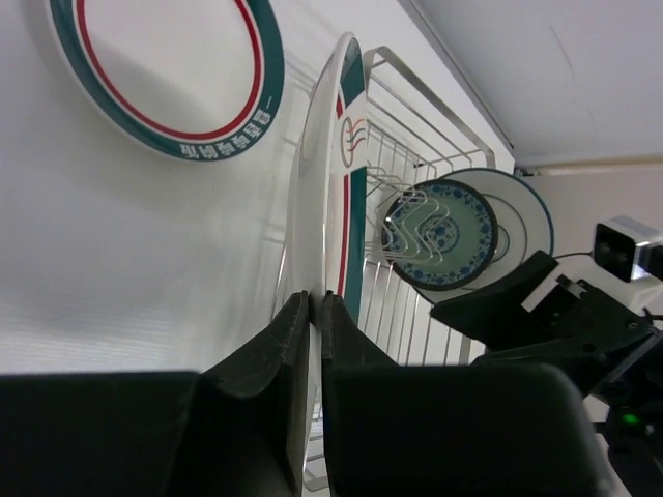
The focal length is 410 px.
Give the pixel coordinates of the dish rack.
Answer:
(414,115)

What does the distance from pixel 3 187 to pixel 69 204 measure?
38 millimetres

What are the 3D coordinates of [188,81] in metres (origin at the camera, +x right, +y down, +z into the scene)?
(-0.125, -0.142, 0.341)

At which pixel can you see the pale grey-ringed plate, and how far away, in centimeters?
(523, 217), 52.2 centimeters

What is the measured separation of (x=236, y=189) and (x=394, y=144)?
27.6 cm

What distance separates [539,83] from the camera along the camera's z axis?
2.605 feet

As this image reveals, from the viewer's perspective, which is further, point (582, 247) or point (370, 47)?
point (582, 247)

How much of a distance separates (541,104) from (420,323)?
0.56 metres

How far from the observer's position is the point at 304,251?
5.92 inches

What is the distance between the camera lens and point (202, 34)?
13.70 inches

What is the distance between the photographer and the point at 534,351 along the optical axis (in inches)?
11.20

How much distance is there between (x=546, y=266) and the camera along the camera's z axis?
1.115 ft

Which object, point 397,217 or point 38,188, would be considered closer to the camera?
point 38,188

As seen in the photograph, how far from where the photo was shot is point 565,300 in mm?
328

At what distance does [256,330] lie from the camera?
1.368 feet

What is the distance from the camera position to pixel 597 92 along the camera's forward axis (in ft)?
2.58

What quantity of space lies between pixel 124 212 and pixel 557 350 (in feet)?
1.10

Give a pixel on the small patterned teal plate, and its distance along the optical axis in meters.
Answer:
(440, 233), 0.543 meters

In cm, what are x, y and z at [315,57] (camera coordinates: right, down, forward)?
(-2.2, -21.5, 45.4)

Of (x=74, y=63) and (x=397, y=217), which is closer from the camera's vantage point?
(x=74, y=63)
